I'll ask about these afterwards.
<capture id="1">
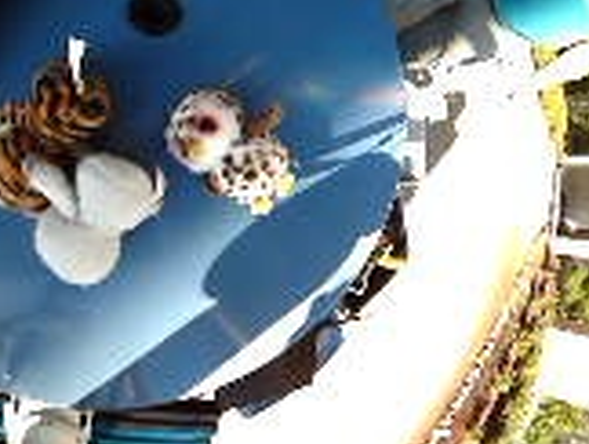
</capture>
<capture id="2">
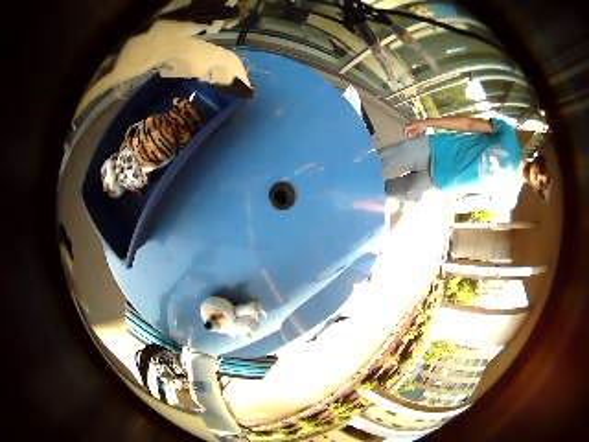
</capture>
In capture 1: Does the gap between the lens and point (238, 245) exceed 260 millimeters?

Yes

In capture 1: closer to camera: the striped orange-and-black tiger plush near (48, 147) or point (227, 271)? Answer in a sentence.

Looking at the striped orange-and-black tiger plush near (48, 147) and point (227, 271), what sits nearer the lens is the striped orange-and-black tiger plush near (48, 147).

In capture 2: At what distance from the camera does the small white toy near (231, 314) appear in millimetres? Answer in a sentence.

The distance from the camera to the small white toy near (231, 314) is 211 millimeters.

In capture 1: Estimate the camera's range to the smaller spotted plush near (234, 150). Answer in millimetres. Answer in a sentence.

The smaller spotted plush near (234, 150) has a depth from the camera of 274 millimeters.

